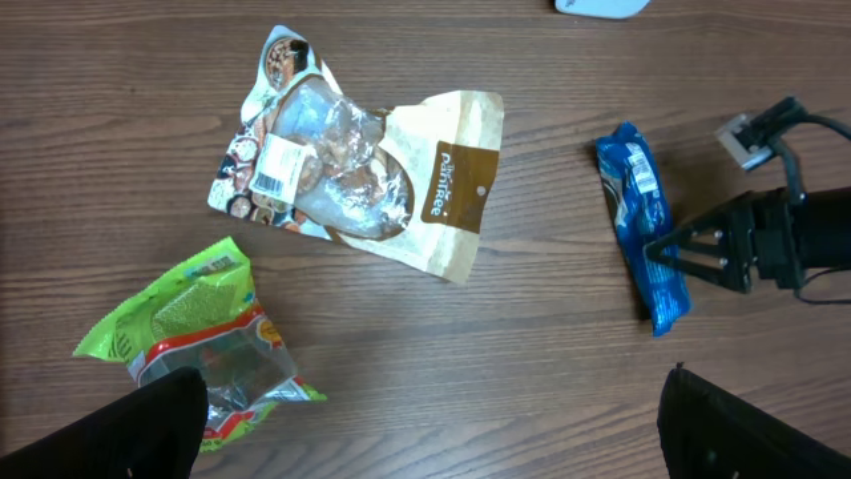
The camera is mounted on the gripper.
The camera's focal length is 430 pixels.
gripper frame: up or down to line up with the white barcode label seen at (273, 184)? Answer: Down
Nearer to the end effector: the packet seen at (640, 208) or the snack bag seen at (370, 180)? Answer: The snack bag
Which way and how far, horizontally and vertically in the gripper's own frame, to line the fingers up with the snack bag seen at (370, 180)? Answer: Left: 0.047 m and down: 0.040 m
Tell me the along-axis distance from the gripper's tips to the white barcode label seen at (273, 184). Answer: 0.258 m
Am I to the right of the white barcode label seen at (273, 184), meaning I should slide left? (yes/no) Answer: Yes
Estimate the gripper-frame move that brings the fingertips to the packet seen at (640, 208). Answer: Right: 0.194 m, down: 0.074 m and forward: 0.295 m
